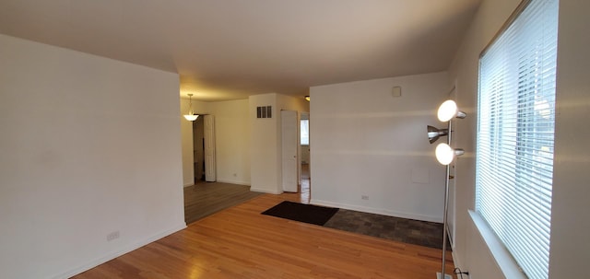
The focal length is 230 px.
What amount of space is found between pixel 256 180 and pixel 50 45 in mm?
4318

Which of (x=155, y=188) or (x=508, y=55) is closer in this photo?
(x=508, y=55)

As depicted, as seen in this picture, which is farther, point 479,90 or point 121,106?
point 121,106

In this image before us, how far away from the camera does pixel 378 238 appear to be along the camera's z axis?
328 centimetres

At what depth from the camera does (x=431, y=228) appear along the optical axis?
3.54 metres

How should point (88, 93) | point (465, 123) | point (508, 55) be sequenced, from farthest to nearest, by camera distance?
point (88, 93) > point (465, 123) > point (508, 55)

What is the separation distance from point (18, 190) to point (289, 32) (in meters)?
2.96

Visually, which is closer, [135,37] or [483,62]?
[483,62]

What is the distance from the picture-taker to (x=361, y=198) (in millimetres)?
4359

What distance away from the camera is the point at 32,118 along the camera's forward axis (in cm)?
230

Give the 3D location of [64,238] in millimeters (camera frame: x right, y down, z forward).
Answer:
(-2451, 1051, 2488)

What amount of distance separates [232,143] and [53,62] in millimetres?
4506

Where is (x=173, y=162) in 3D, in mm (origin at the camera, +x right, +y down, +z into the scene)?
(-1863, 354, 3590)

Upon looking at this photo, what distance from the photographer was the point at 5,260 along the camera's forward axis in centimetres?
214

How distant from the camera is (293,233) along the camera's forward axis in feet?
11.3

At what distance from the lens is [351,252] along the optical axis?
114 inches

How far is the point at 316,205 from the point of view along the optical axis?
4688mm

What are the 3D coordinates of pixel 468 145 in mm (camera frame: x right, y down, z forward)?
(1519, 56, 2041)

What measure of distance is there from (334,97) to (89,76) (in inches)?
143

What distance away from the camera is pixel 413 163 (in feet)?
12.9

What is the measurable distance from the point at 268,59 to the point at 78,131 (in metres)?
2.29

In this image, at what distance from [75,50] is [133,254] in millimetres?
2473

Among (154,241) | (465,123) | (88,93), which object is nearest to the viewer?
(465,123)
